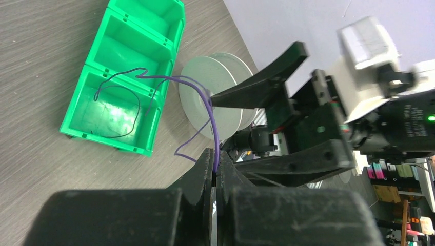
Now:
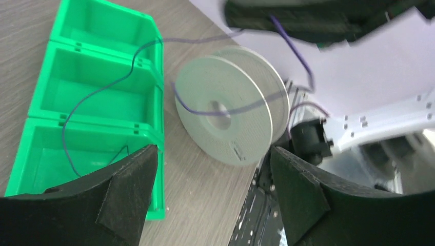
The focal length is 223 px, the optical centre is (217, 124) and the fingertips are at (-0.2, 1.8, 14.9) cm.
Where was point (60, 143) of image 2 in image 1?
[98, 85]
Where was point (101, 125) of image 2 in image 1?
[130, 84]
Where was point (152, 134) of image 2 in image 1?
[159, 98]
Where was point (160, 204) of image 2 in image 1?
[150, 147]
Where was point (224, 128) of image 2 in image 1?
[209, 109]
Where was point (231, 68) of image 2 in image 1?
[224, 71]
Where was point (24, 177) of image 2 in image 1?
[77, 106]
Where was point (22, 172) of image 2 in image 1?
[76, 103]
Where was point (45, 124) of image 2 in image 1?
[95, 73]
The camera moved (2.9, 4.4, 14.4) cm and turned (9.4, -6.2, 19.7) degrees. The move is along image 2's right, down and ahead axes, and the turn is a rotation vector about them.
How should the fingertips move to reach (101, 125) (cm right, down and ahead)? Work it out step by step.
Match in image 1: (130, 84)
Lens distortion: small
With the camera's turn undone = (130, 84) rotated by (-9.4, 6.2, -19.7) degrees = (155, 147)
Parallax in x = 155 - 101 = 54 px
Pixels from centre = 155 - 217 = -62 px
Depth = (focal length * move right - pixels from centre * move ahead) / parallax = (223 * 2.9 - (-62) * 14.4) / 54 = (646.7 - (-892.8)) / 54 = 1539.5 / 54 = 28.5 cm
Right of the camera = (x - centre x) * depth / focal length = (101 - 217) * 28.5 / 223 = -14.8 cm
Down from the camera = (y - centre y) * depth / focal length = (125 - 124) * 28.5 / 223 = 0.1 cm
Offset = (right, down, depth) - fingertips = (-14.8, 0.1, 28.5) - (-0.2, 1.8, 14.9) = (-14.6, -1.7, 13.6) cm
Between the fingers? no
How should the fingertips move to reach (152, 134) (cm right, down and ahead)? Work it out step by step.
Match in image 1: (159, 98)
Lens distortion: small
With the camera's turn undone = (159, 98) rotated by (-9.4, 6.2, -19.7) degrees = (185, 151)
Parallax in x = 185 - 152 = 33 px
Pixels from centre = 185 - 217 = -32 px
Depth = (focal length * move right - pixels from centre * move ahead) / parallax = (223 * 2.9 - (-32) * 14.4) / 33 = (646.7 - (-460.8)) / 33 = 1107.5 / 33 = 33.6 cm
Right of the camera = (x - centre x) * depth / focal length = (152 - 217) * 33.6 / 223 = -9.8 cm
Down from the camera = (y - centre y) * depth / focal length = (134 - 124) * 33.6 / 223 = 1.5 cm
Offset = (right, down, depth) - fingertips = (-9.8, 1.5, 33.6) - (-0.2, 1.8, 14.9) = (-9.6, -0.3, 18.7) cm
Between the fingers? no
